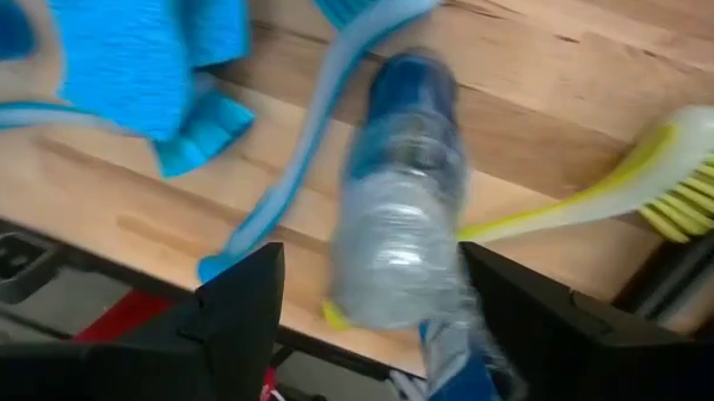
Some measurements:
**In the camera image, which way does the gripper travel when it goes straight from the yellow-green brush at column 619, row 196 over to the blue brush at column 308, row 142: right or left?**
Left.

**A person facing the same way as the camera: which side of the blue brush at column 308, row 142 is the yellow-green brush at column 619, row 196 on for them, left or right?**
Right.

